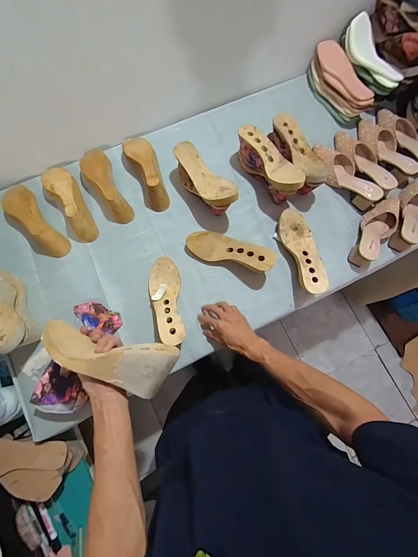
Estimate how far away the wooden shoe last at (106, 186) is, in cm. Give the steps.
Opposite edges: (89, 151), (123, 224)
True size ≈ 23.0 cm
Apparent size = √((123 − 89)² + (224 − 151)²) = 81 px
Focal length ≈ 260 px
Depth = focal length × true size / apparent size = 260 × 23.0 / 81 = 73.8 cm
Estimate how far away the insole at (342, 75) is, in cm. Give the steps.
Opposite edges: (318, 43), (362, 105)
True size ≈ 23.2 cm
Apparent size = √((362 − 318)² + (105 − 43)²) = 76 px
Depth = focal length × true size / apparent size = 260 × 23.2 / 76 = 79.4 cm
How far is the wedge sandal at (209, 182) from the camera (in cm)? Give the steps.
Opposite edges: (174, 148), (232, 203)
True size ≈ 22.2 cm
Apparent size = √((232 − 174)² + (203 − 148)²) = 80 px
Depth = focal length × true size / apparent size = 260 × 22.2 / 80 = 72.2 cm
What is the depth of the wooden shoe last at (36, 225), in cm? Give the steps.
Opposite edges: (7, 191), (69, 253)
True size ≈ 23.8 cm
Apparent size = √((69 − 7)² + (253 − 191)²) = 88 px
Depth = focal length × true size / apparent size = 260 × 23.8 / 88 = 70.3 cm
